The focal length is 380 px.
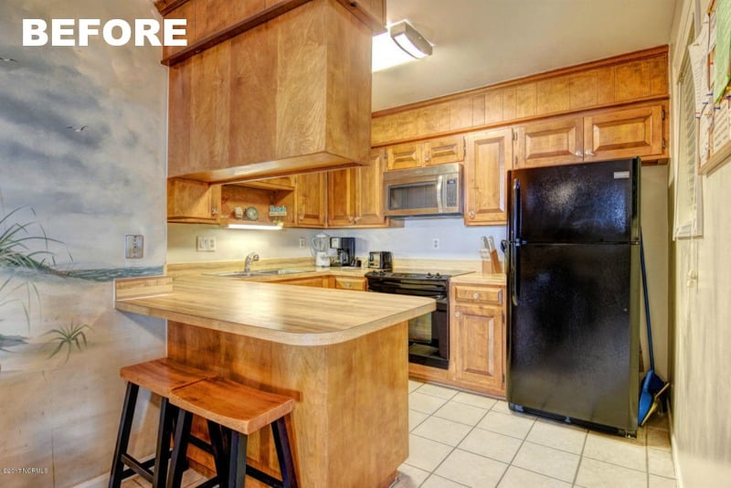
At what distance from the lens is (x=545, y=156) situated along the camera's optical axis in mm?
2818

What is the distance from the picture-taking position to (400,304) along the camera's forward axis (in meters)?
1.54

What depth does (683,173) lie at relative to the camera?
188cm

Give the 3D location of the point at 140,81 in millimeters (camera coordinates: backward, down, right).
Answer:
(-1852, -800, -1110)

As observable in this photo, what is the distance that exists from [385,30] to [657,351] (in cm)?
285

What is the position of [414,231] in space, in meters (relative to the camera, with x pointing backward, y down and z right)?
(-3.76, -0.12, 0.49)

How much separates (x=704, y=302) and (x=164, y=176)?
2391mm

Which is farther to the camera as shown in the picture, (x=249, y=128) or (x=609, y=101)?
(x=609, y=101)

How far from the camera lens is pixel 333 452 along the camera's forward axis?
142 cm

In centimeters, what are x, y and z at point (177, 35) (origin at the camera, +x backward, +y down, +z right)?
(-189, -105, -95)

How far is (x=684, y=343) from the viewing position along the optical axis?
5.82 ft

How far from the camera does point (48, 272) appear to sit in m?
1.58

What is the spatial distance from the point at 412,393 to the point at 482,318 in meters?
0.80

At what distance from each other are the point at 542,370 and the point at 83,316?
101 inches

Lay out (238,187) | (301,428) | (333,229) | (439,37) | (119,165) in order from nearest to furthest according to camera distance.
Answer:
1. (301,428)
2. (119,165)
3. (439,37)
4. (238,187)
5. (333,229)

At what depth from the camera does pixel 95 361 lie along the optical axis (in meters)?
1.72

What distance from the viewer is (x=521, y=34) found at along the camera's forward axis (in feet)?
7.48

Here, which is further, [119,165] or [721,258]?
[119,165]

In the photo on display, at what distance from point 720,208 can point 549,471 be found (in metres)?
1.53

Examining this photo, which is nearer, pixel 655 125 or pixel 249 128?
pixel 249 128

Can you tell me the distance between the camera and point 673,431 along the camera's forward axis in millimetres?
2076

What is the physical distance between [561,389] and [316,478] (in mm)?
1719

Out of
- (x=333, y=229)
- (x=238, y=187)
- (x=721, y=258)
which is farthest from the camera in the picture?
(x=333, y=229)
